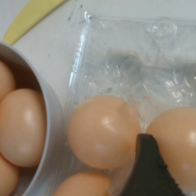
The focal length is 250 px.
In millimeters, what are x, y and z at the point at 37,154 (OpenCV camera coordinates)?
(-37, 35, 154)

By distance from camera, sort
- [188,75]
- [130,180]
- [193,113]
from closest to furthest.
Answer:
[130,180] → [193,113] → [188,75]

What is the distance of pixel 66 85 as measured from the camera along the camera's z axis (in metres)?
0.192

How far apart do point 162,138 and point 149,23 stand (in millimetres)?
90

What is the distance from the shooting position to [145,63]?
0.173m

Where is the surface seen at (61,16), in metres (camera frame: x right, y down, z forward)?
(-0.030, -0.066, 0.205)

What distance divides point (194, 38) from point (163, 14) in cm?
2.8

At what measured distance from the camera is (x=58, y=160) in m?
0.183

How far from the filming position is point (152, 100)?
16.8 centimetres

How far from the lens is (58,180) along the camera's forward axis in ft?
0.590

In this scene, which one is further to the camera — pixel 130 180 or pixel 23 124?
pixel 23 124

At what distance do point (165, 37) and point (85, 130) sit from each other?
0.087 m

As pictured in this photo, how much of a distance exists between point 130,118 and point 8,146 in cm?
7.6

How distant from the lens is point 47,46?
0.673 ft

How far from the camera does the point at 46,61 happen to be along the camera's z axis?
203 millimetres

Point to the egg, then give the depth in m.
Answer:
(189, 144), 0.120 m

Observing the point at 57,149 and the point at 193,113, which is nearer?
the point at 193,113

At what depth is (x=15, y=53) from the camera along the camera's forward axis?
0.159m

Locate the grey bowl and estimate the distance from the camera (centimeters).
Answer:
(53, 123), 15.5 centimeters
